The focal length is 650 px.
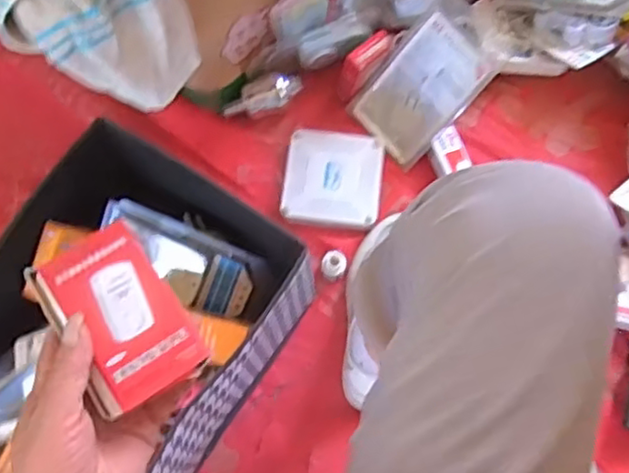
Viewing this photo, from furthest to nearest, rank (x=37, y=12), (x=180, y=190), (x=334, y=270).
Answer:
(x=334, y=270) > (x=180, y=190) > (x=37, y=12)

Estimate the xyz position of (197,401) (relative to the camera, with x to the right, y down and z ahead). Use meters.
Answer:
(-0.112, 0.159, 0.622)

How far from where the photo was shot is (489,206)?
364 millimetres

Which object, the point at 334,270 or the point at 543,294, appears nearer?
the point at 543,294

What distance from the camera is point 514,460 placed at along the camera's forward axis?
1.067ft

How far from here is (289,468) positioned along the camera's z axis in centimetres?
74.2

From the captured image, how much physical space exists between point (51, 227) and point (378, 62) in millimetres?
449

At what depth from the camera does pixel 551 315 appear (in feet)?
1.12

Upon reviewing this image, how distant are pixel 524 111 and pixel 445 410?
2.261 feet

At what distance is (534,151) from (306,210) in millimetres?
344

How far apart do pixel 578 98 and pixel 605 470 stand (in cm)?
50.8

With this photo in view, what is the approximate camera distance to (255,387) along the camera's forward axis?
792mm

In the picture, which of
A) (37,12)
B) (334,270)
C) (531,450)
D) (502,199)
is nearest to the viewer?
(531,450)

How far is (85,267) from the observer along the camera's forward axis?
1.275ft

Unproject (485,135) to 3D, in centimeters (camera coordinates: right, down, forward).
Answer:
(24.1, -14.2, 90.9)

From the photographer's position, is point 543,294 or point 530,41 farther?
point 530,41

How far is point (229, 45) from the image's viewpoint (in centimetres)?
82.5

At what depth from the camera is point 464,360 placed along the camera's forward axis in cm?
34.4

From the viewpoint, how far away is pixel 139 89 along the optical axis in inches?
26.61

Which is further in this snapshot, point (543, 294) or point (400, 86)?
point (400, 86)

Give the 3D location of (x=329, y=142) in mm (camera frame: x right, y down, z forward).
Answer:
(20, -127, 876)

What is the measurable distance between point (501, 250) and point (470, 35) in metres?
0.54

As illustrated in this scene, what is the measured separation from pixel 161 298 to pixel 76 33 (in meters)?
0.33
